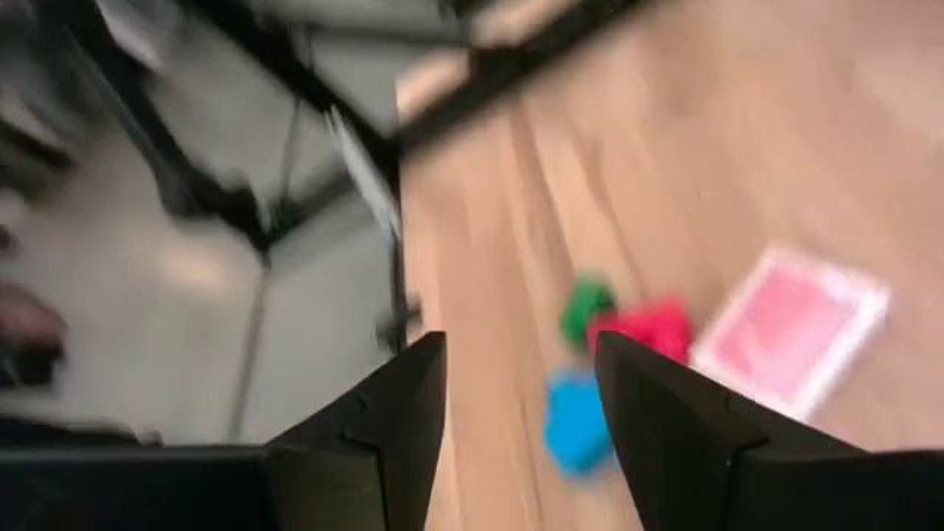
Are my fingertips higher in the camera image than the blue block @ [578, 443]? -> Yes.
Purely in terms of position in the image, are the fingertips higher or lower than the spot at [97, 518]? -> In the image, the fingertips appear higher than the spot at [97, 518].
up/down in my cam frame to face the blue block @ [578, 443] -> Should be down.
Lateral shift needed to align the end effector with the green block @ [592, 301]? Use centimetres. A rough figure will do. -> 7 cm right, more or less.
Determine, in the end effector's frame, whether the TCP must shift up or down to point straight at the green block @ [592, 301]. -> Move down.
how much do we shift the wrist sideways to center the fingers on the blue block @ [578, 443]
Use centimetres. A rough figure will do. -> It comes to 5 cm right.
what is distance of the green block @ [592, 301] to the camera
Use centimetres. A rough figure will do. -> That's 34 cm.
